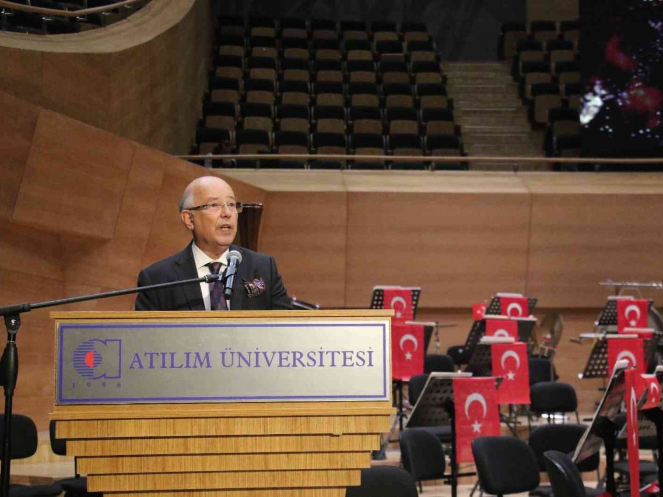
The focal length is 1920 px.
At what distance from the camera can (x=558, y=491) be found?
24.8ft

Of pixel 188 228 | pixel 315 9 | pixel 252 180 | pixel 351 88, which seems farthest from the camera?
pixel 315 9

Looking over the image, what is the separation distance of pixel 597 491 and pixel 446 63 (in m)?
20.7

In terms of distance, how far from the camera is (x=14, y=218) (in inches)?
493

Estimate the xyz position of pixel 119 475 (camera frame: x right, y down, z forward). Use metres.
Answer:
(-0.50, 0.53, 4.51)

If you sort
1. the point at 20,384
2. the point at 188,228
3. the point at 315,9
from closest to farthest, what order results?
the point at 188,228
the point at 20,384
the point at 315,9

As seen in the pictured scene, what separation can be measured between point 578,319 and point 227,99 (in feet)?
18.6

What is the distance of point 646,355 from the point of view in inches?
620

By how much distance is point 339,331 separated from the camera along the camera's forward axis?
15.1 ft

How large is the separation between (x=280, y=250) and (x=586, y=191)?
3.68 meters

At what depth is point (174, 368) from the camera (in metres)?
4.54

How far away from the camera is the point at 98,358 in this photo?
4.51m

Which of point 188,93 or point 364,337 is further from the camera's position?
point 188,93

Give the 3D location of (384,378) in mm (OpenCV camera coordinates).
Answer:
(127, 312, 4601)

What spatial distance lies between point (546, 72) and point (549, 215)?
5.59 meters

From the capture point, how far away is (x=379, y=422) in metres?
4.55

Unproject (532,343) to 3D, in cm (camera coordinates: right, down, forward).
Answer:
(205, 97, 1960)

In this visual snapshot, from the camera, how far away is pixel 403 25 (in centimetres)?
3034

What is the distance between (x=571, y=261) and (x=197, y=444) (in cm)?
1827

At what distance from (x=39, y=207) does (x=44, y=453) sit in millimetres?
1646

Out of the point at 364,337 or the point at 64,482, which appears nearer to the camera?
the point at 364,337

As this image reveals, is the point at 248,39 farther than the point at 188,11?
Yes

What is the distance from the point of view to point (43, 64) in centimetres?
1398
